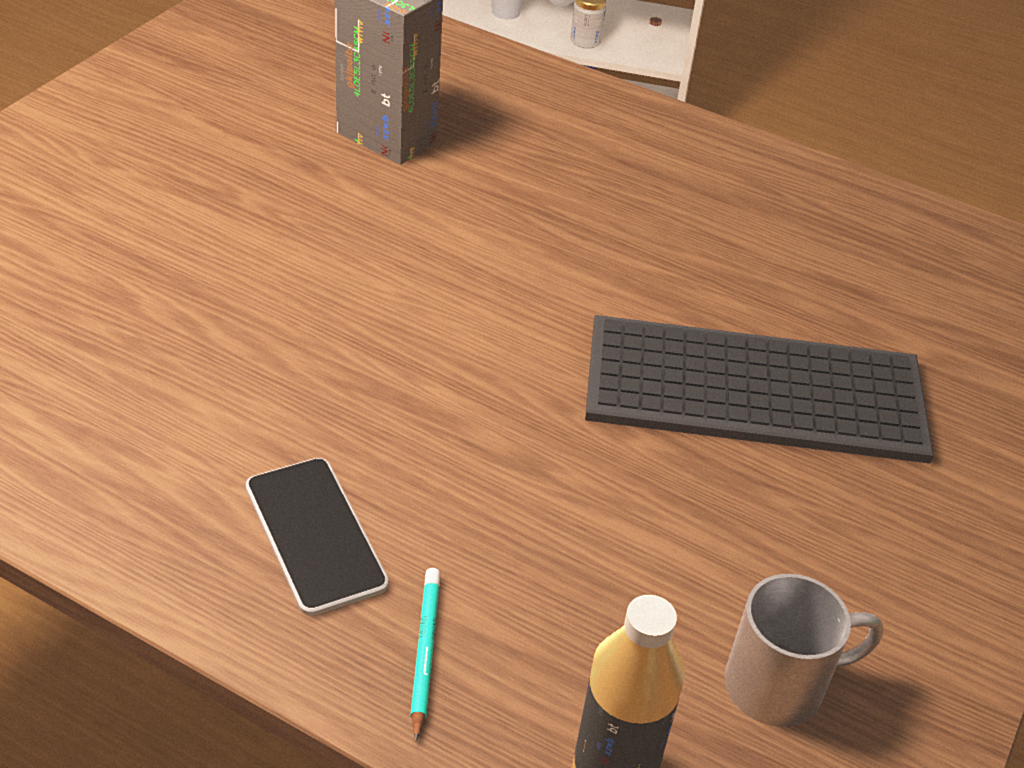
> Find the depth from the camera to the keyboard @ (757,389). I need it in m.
Roughly 1.22 metres from the viewpoint.
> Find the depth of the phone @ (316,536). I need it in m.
Roughly 1.08 metres from the viewpoint.
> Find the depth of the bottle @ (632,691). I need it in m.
Roughly 0.85 metres from the viewpoint.
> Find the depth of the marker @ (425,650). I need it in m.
Roughly 1.00 metres from the viewpoint.
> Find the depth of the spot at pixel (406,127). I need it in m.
Roughly 1.43 metres from the viewpoint.
